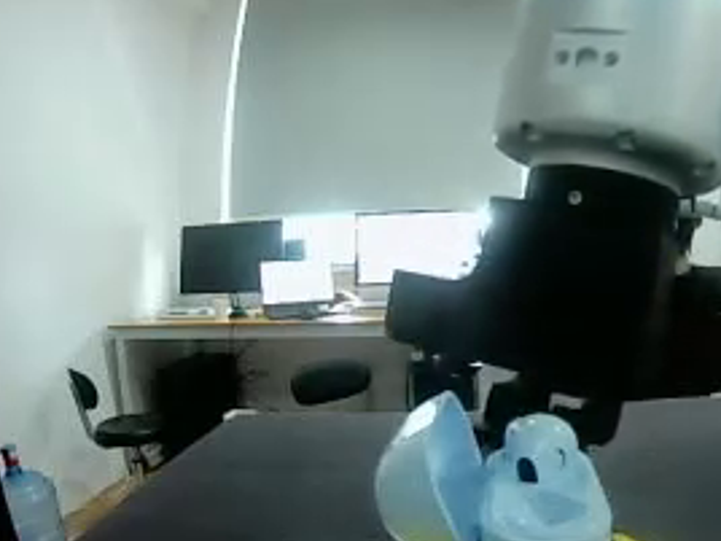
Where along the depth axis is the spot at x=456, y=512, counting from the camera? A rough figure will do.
0.1m
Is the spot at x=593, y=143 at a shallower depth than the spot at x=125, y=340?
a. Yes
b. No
a. Yes
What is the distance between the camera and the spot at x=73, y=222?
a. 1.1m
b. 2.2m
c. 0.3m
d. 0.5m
b. 2.2m
